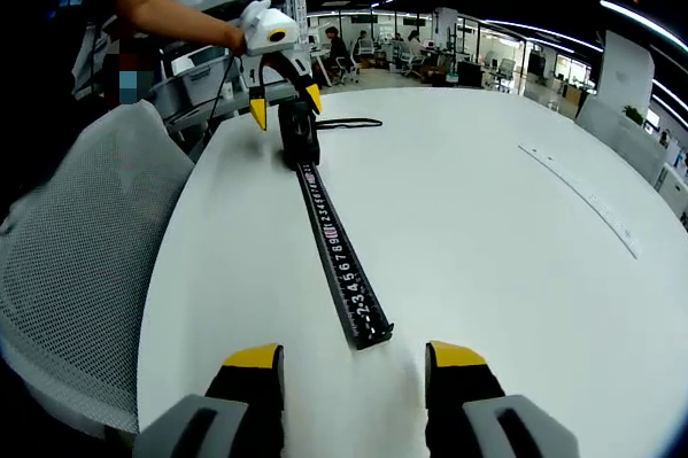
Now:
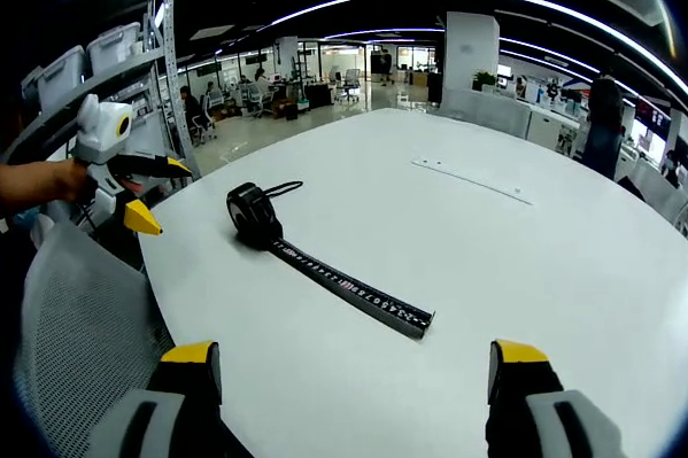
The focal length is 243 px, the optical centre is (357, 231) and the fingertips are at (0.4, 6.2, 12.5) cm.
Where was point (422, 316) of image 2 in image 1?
[378, 321]
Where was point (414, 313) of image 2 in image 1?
[371, 310]
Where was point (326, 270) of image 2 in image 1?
[326, 208]
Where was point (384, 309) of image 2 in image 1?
[342, 282]
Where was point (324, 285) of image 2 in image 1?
[312, 221]
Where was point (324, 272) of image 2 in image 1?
[322, 209]
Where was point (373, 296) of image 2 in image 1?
[345, 259]
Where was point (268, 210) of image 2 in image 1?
[304, 129]
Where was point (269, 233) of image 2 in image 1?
[303, 154]
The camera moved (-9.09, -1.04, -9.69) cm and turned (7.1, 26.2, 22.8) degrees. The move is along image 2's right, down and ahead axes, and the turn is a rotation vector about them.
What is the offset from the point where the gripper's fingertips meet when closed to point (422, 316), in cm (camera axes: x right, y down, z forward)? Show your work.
In image 1: (378, 321)
Lens distortion: small
Without the rotation = (378, 321) rotated by (-7.1, -26.2, -22.8) degrees = (308, 367)
Parallax in x = 308 − 422 = -114 px
Pixels from centre = 308 − 357 = -49 px
Depth = (focal length × move right − pixels from centre × move ahead) ÷ parallax = (243 × (-9.09) − (-49) × (-9.69)) ÷ (-114) = (-2208.87 − 474.81) ÷ (-114) = -2683.68 ÷ (-114) = 23.5 cm
Right of the camera ≈ 6.7 cm
Down from the camera ≈ 8.8 cm
Offset = (right, down, depth) − fingertips = (6.7, 8.8, 23.5) − (0.4, 6.2, 12.5) = (6.3, 2.6, 11.0) cm
Between the fingers? no
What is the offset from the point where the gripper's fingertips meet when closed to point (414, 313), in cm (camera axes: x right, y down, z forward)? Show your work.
In image 1: (371, 310)
Lens distortion: small
Without the rotation = (371, 310) rotated by (-7.1, -26.2, -22.8) degrees = (296, 360)
Parallax in x = 296 − 414 = -118 px
Pixels from centre = 296 − 357 = -61 px
Depth = (focal length × move right − pixels from centre × move ahead) ÷ parallax = (243 × (-9.09) − (-61) × (-9.69)) ÷ (-118) = (-2208.87 − 591.09) ÷ (-118) = -2799.96 ÷ (-118) = 23.7 cm
Right of the camera ≈ 5.9 cm
Down from the camera ≈ 8.6 cm
Offset = (right, down, depth) − fingertips = (5.9, 8.6, 23.7) − (0.4, 6.2, 12.5) = (5.5, 2.4, 11.2) cm
Between the fingers? no
